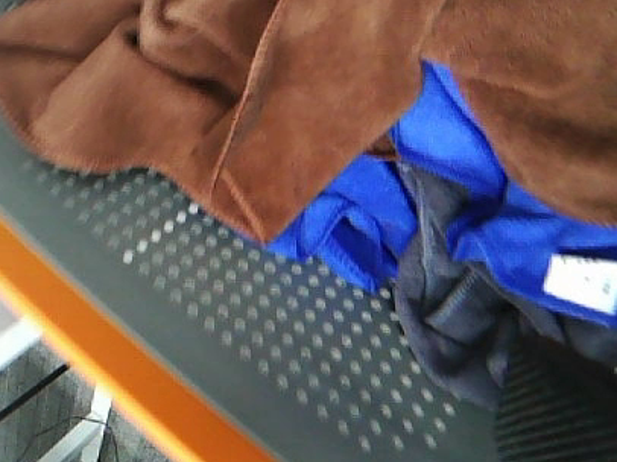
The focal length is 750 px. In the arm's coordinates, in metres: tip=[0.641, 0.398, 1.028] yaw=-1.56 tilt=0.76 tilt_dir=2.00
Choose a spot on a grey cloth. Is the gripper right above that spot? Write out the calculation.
Grey cloth: pixel (449, 306)
Where the gripper would land: (597, 24)
Offset right in the picture ~ -0.021 m
Offset up in the picture ~ -0.150 m
Picture right, in the arm's axes = (cos(yaw), sin(yaw)) = (cos(-1.56), sin(-1.56)) = (0.011, -1.000)
Picture up, in the arm's axes = (-sin(yaw), cos(yaw)) = (1.000, 0.011)
Move = offset right * picture right + offset up * picture up = -0.021 * (0.011, -1.000) + (-0.150) * (1.000, 0.011) = (-0.150, 0.019) m
Target = tip + move = (0.641, 0.398) + (-0.150, 0.019) = (0.491, 0.417) m
Distance to move = sqrt((-0.150)**2 + 0.019**2) = 0.151 m
Lined up (within 0.02 m)? 0.151 >= 0.02, so no
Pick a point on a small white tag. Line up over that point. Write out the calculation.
Small white tag: pixel (587, 281)
Where the gripper would land: (597, 24)
Offset right in the picture ~ 0.027 m
Offset up in the picture ~ -0.101 m
Picture right, in the arm's axes = (cos(yaw), sin(yaw)) = (cos(-1.56), sin(-1.56)) = (0.011, -1.000)
Picture up, in the arm's axes = (-sin(yaw), cos(yaw)) = (1.000, 0.011)
Move = offset right * picture right + offset up * picture up = 0.027 * (0.011, -1.000) + (-0.101) * (1.000, 0.011) = (-0.101, -0.028) m
Target = tip + move = (0.641, 0.398) + (-0.101, -0.028) = (0.540, 0.370) m
Distance to move = sqrt((-0.101)**2 + (-0.028)**2) = 0.105 m
Lined up to begin with (within 0.02 m)? 0.105 >= 0.02, so no
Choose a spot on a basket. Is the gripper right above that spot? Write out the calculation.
Basket: pixel (222, 318)
Where the gripper would land: (597, 24)
Offset right in the picture ~ -0.099 m
Offset up in the picture ~ -0.159 m
Picture right, in the arm's axes = (cos(yaw), sin(yaw)) = (cos(-1.56), sin(-1.56)) = (0.011, -1.000)
Picture up, in the arm's axes = (-sin(yaw), cos(yaw)) = (1.000, 0.011)
Move = offset right * picture right + offset up * picture up = -0.099 * (0.011, -1.000) + (-0.159) * (1.000, 0.011) = (-0.160, 0.097) m
Target = tip + move = (0.641, 0.398) + (-0.160, 0.097) = (0.481, 0.495) m
Distance to move = sqrt((-0.160)**2 + 0.097**2) = 0.187 m
Lined up (within 0.02 m)? 0.187 >= 0.02, so no
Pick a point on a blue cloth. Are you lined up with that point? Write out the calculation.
Blue cloth: pixel (449, 167)
Where the gripper would land: (597, 24)
Offset right in the picture ~ -0.040 m
Offset up in the picture ~ -0.086 m
Picture right, in the arm's axes = (cos(yaw), sin(yaw)) = (cos(-1.56), sin(-1.56)) = (0.011, -1.000)
Picture up, in the arm's axes = (-sin(yaw), cos(yaw)) = (1.000, 0.011)
Move = offset right * picture right + offset up * picture up = -0.040 * (0.011, -1.000) + (-0.086) * (1.000, 0.011) = (-0.086, 0.039) m
Target = tip + move = (0.641, 0.398) + (-0.086, 0.039) = (0.555, 0.437) m
Distance to move = sqrt((-0.086)**2 + 0.039**2) = 0.094 m
Lined up (within 0.02 m)? 0.094 >= 0.02, so no
